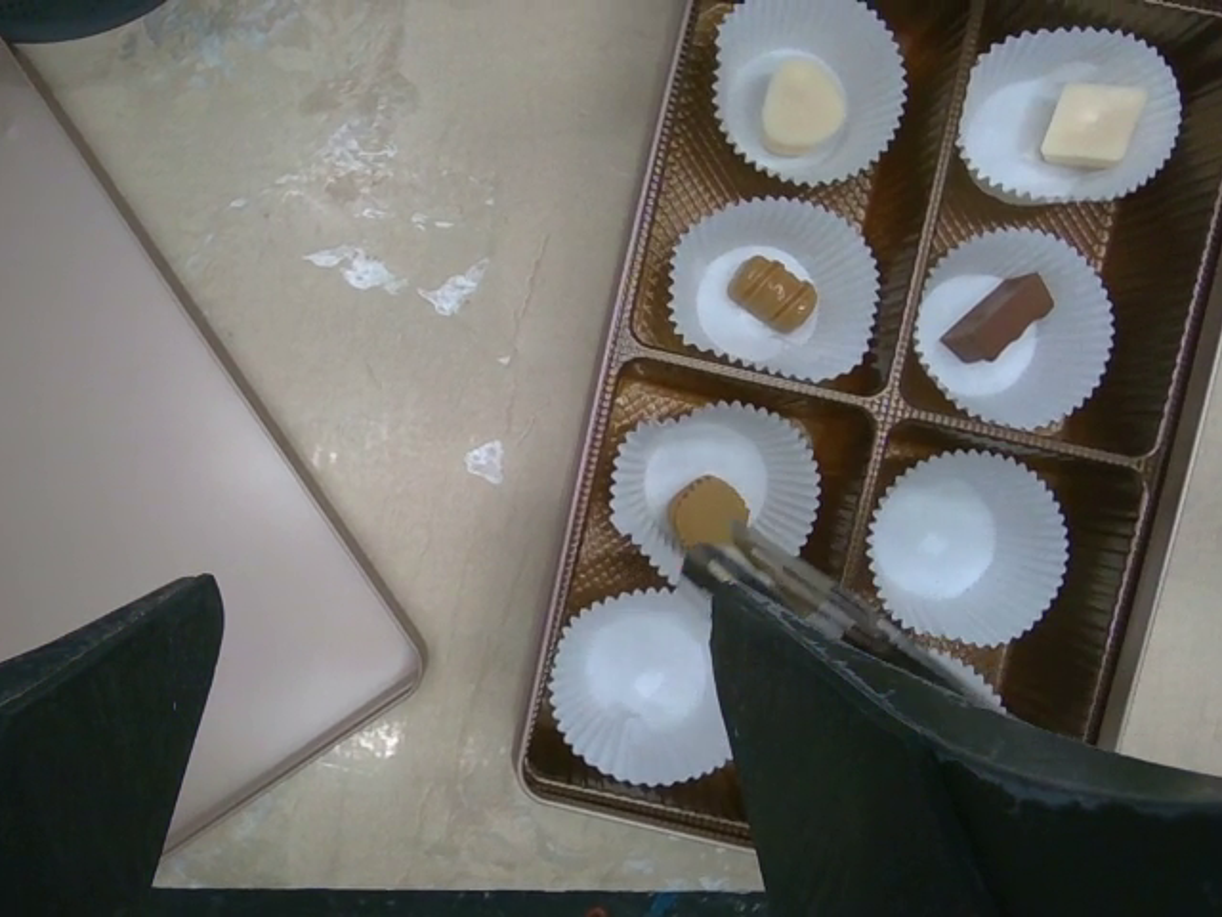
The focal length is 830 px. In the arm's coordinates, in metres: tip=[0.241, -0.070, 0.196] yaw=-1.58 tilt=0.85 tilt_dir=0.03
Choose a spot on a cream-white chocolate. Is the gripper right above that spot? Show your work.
Cream-white chocolate: pixel (1085, 142)
Going straight down, the gripper lands at: (502, 527)
Offset right in the image ≈ 0.219 m
Offset up in the image ≈ 0.149 m
Image right, in the arm's axes = (cos(yaw), sin(yaw)) = (cos(-1.58), sin(-1.58)) = (-0.009, -1.000)
Image up, in the arm's axes = (-sin(yaw), cos(yaw)) = (1.000, -0.009)
Move = offset right × image right + offset up × image up = 0.219 × (-0.009, -1.000) + 0.149 × (1.000, -0.009) = (0.147, -0.220) m
Target = tip + move = (0.241, -0.070) + (0.147, -0.220) = (0.388, -0.290) m
Length of the move = √(0.147² + (-0.220)²) = 0.265 m
Lined up (within 0.02 m)? 0.265 ≥ 0.02, so no
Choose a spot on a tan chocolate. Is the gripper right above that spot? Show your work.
Tan chocolate: pixel (770, 295)
Going straight down, the gripper lands at: (502, 527)
Offset right in the image ≈ 0.103 m
Offset up in the image ≈ 0.092 m
Image right, in the arm's axes = (cos(yaw), sin(yaw)) = (cos(-1.58), sin(-1.58)) = (-0.009, -1.000)
Image up, in the arm's axes = (-sin(yaw), cos(yaw)) = (1.000, -0.009)
Move = offset right × image right + offset up × image up = 0.103 × (-0.009, -1.000) + 0.092 × (1.000, -0.009) = (0.091, -0.104) m
Target = tip + move = (0.241, -0.070) + (0.091, -0.104) = (0.332, -0.174) m
Length of the move = √(0.091² + (-0.104)²) = 0.138 m
Lined up (within 0.02 m)? 0.138 ≥ 0.02, so no
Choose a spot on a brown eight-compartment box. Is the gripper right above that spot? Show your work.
Brown eight-compartment box: pixel (1158, 239)
Going straight down, the gripper lands at: (502, 527)
Offset right in the image ≈ 0.241 m
Offset up in the image ≈ 0.110 m
Image right, in the arm's axes = (cos(yaw), sin(yaw)) = (cos(-1.58), sin(-1.58)) = (-0.009, -1.000)
Image up, in the arm's axes = (-sin(yaw), cos(yaw)) = (1.000, -0.009)
Move = offset right × image right + offset up × image up = 0.241 × (-0.009, -1.000) + 0.110 × (1.000, -0.009) = (0.108, -0.242) m
Target = tip + move = (0.241, -0.070) + (0.108, -0.242) = (0.349, -0.312) m
Length of the move = √(0.108² + (-0.242)²) = 0.265 m
Lined up (within 0.02 m)? 0.265 ≥ 0.02, so no
